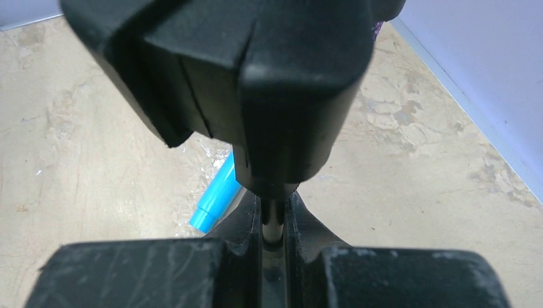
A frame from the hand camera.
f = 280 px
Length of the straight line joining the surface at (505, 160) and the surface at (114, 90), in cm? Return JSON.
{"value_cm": 54.8}

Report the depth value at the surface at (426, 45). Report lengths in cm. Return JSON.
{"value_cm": 43.9}

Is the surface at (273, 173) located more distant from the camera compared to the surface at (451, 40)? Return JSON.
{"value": false}

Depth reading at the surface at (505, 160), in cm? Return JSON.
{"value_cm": 35.7}

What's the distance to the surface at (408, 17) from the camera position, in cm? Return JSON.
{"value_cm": 45.7}

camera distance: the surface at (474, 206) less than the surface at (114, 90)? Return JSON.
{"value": true}

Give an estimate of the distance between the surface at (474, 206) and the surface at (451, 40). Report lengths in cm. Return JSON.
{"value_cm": 24.4}

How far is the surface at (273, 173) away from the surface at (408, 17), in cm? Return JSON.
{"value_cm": 50.8}

